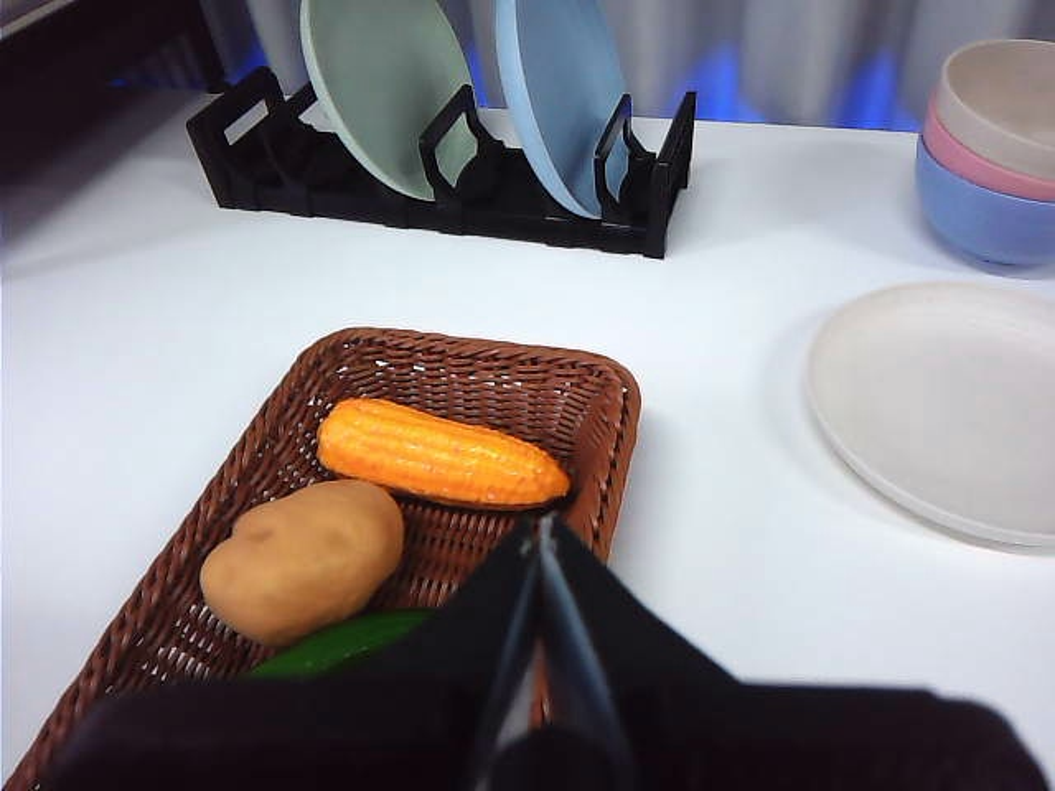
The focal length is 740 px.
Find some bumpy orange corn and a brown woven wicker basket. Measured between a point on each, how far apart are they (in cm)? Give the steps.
Bumpy orange corn: pixel (437, 454), depth ≈ 37.4 cm
Brown woven wicker basket: pixel (464, 371), depth ≈ 42.2 cm
Difference across the image ≈ 4.4 cm
Depth difference = 42.2 − 37.4 = 4.8 cm
Straight-line distance = √(difference across the image² + depth difference²) = √(4.4² + 4.8²) = 6.5 cm
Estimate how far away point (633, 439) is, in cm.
36.7
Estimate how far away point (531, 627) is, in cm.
10.9
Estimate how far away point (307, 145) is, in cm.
69.6
